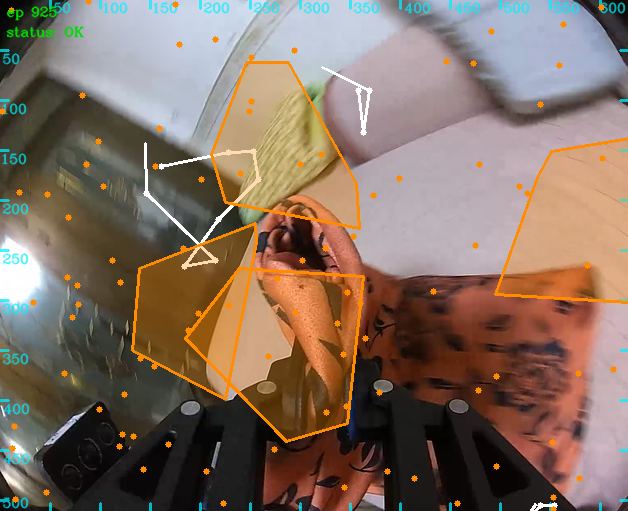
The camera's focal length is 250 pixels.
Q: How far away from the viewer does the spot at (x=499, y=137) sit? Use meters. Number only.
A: 0.32
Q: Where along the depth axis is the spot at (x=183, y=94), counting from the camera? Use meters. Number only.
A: 1.02
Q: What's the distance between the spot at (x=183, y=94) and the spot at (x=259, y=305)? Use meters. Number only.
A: 1.21
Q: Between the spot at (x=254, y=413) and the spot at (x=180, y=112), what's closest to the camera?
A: spot at (x=254, y=413)
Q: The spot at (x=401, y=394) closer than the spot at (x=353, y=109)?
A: Yes
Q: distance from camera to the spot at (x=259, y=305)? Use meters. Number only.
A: 0.72
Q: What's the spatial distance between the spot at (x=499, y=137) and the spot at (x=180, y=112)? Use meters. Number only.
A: 1.49
